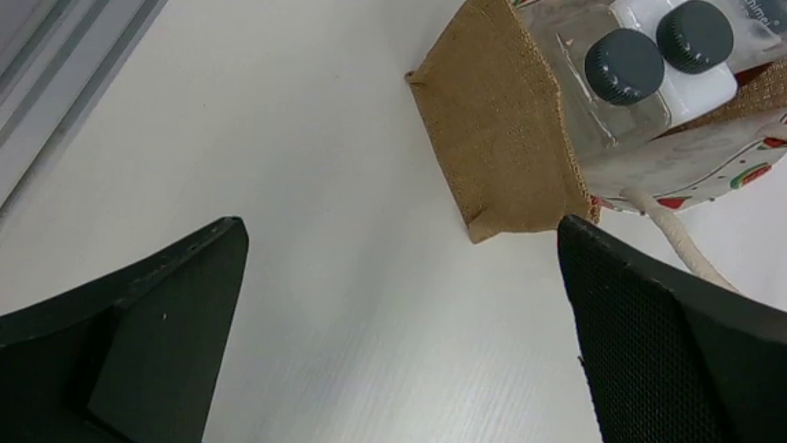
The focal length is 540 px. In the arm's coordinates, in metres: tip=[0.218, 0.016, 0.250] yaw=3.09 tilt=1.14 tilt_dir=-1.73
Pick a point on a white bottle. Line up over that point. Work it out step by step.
White bottle: pixel (691, 29)
Where the gripper would land: (324, 271)
Gap right in the picture ≈ 0.160 m
Gap up in the picture ≈ 0.108 m
Picture right, in the arm's axes = (cos(yaw), sin(yaw)) = (cos(3.09), sin(3.09)) = (-0.999, 0.052)
Picture up, in the arm's axes = (-sin(yaw), cos(yaw)) = (-0.052, -0.999)
Move = gap right × picture right + gap up × picture up = 0.160 × (-0.999, 0.052) + 0.108 × (-0.052, -0.999) = (-0.165, -0.100) m
Target = tip + move = (0.218, 0.016) + (-0.165, -0.100) = (0.053, -0.084) m
Length of the move = √((-0.165)² + (-0.100)²) = 0.193 m
Lined up before moving (within 0.02 m)? 0.193 ≥ 0.02, so no
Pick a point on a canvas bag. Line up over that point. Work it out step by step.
Canvas bag: pixel (486, 91)
Where the gripper would land: (324, 271)
Gap right in the picture ≈ 0.087 m
Gap up in the picture ≈ 0.104 m
Picture right, in the arm's axes = (cos(yaw), sin(yaw)) = (cos(3.09), sin(3.09)) = (-0.999, 0.052)
Picture up, in the arm's axes = (-sin(yaw), cos(yaw)) = (-0.052, -0.999)
Move = gap right × picture right + gap up × picture up = 0.087 × (-0.999, 0.052) + 0.104 × (-0.052, -0.999) = (-0.092, -0.099) m
Target = tip + move = (0.218, 0.016) + (-0.092, -0.099) = (0.126, -0.083) m
Length of the move = √((-0.092)² + (-0.099)²) = 0.135 m
Lined up before moving (within 0.02 m)? 0.135 ≥ 0.02, so no
